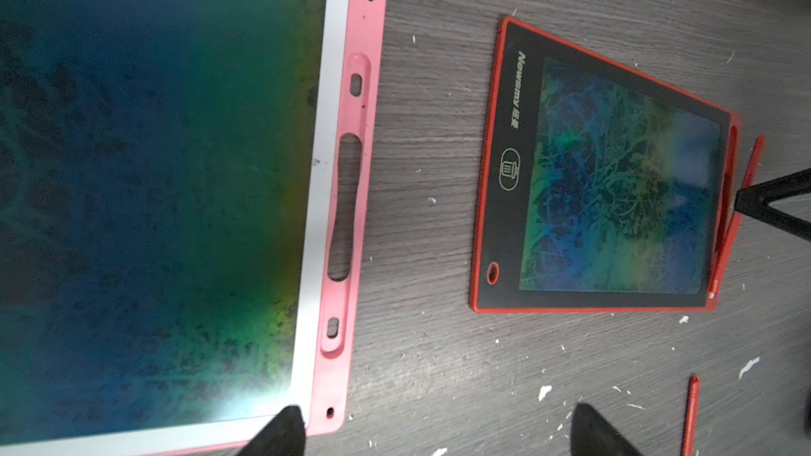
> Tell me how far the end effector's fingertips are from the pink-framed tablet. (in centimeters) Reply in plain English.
I'd put it at 13.8 cm.
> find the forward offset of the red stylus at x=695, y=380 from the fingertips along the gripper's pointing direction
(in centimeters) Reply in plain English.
12.7 cm from the fingertips.
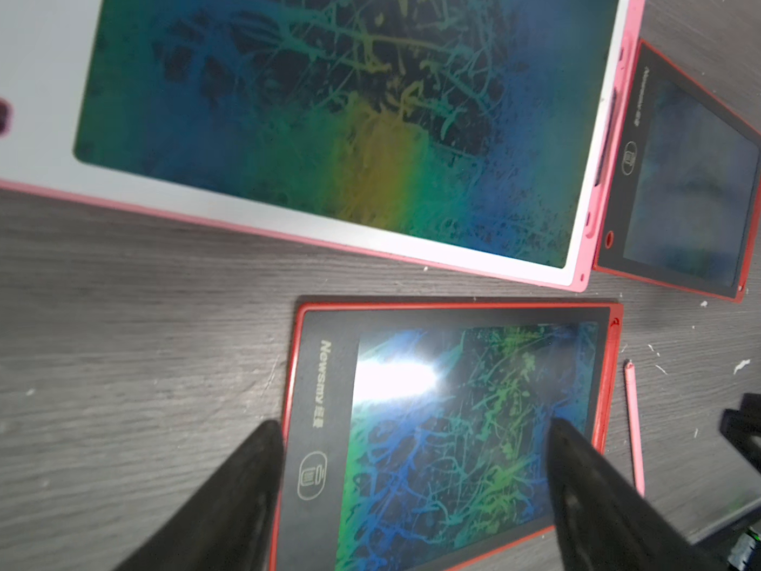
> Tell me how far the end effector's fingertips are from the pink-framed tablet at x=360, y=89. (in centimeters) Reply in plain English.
I'd put it at 12.5 cm.
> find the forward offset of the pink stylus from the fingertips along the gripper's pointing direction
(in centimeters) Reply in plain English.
13.6 cm from the fingertips.
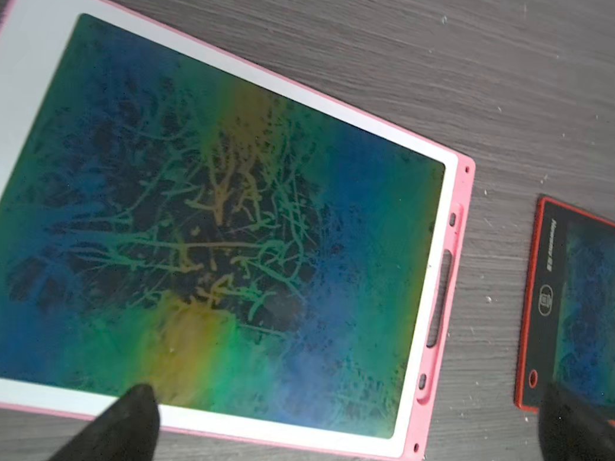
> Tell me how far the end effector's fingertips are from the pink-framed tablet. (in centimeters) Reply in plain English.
I'd put it at 15.0 cm.
